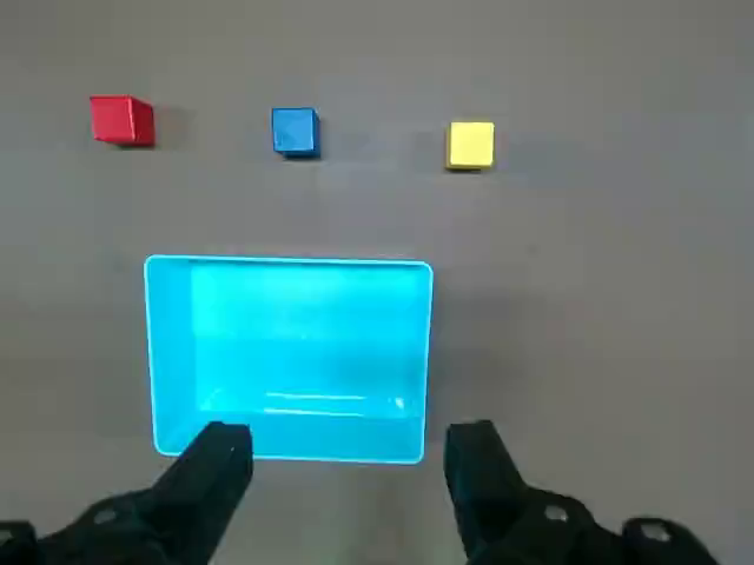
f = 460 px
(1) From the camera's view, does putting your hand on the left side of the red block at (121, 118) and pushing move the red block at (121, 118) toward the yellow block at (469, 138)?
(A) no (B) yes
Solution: (B) yes
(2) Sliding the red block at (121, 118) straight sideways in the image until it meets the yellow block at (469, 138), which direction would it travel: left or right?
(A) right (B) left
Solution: (A) right
